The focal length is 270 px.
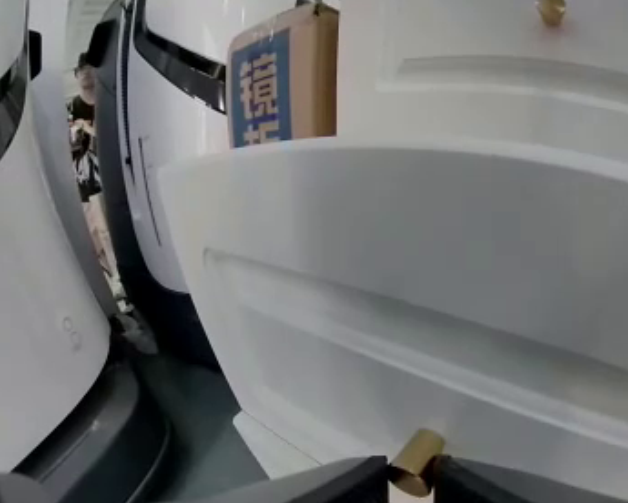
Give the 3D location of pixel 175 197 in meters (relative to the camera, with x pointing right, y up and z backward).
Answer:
(-0.087, 0.035, -0.183)

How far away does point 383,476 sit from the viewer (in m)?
0.08

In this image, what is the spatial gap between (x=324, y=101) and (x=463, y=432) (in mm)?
315

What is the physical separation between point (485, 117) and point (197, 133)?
508mm

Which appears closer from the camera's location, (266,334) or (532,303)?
(532,303)

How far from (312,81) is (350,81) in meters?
0.04

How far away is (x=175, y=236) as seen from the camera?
193mm

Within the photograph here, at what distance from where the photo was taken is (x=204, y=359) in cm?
72.3

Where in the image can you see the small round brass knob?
(414, 458)

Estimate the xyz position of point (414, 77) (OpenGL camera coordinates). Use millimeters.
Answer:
(73, 152, -220)

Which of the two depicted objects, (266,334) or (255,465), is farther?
(255,465)

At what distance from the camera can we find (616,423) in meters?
0.04

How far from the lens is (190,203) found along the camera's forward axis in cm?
17.1

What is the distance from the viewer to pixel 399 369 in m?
0.10

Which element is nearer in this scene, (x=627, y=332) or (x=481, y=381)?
(x=627, y=332)

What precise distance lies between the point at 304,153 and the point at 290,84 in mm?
241

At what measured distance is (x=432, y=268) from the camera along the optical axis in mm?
84

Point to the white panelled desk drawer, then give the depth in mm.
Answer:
(550, 338), 59 mm

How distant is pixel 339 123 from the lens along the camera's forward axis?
28.5 centimetres
